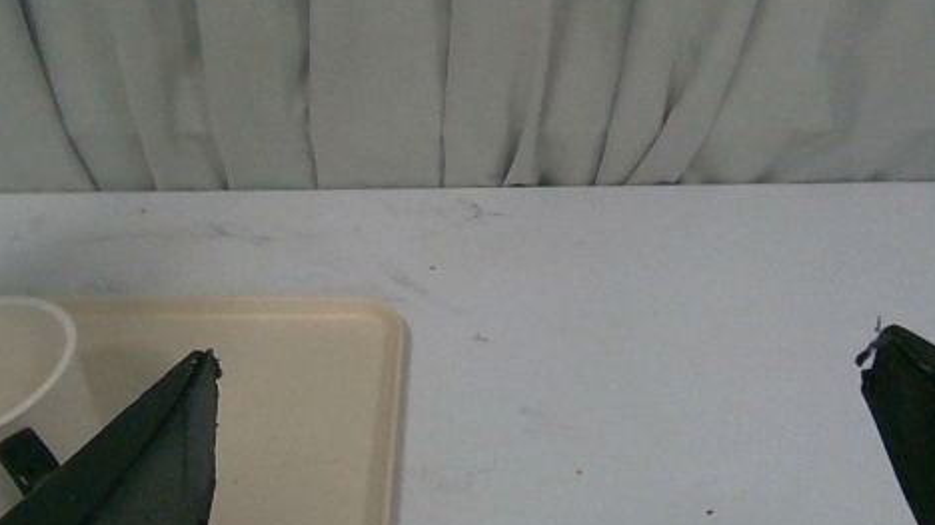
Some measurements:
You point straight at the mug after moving 185 mm to the left and 175 mm down.
